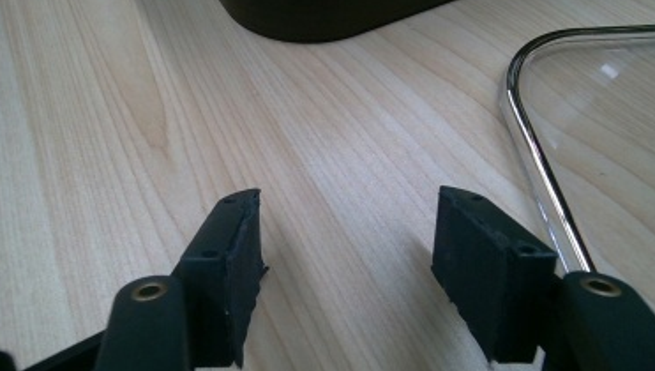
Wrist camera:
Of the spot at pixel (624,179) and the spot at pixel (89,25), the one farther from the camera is the spot at pixel (89,25).
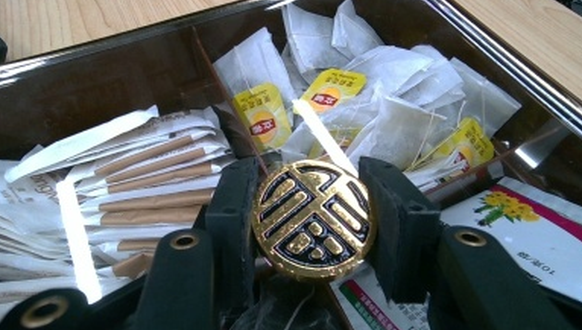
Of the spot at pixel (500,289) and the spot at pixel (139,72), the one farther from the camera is the spot at pixel (139,72).
